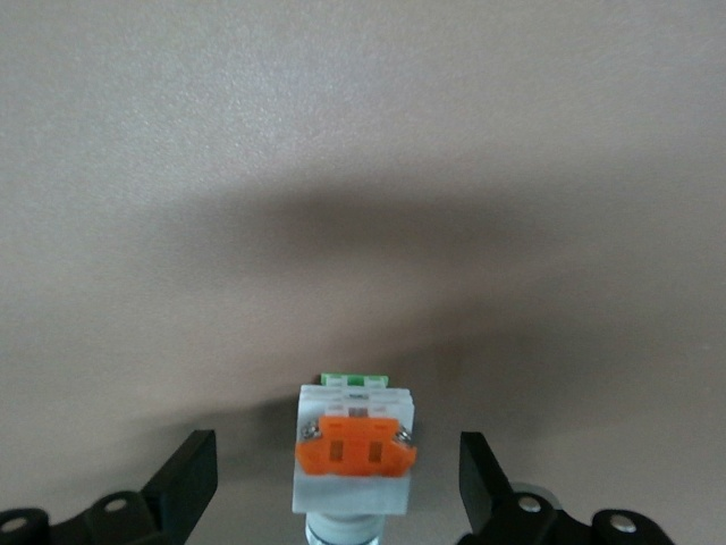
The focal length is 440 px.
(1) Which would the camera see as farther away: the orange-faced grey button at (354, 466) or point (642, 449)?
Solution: point (642, 449)
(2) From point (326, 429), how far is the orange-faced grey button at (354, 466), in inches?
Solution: 0.6
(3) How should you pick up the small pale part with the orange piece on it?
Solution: Grip it gently by the sides of its pale body, without pressing on the orange piece or the screws.
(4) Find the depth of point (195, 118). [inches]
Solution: 5.2
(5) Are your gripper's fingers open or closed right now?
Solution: Open
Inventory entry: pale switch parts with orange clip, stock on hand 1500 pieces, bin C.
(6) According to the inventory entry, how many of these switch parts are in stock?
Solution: The entry lists 1500 pieces in stock.
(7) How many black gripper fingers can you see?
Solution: Two fingers
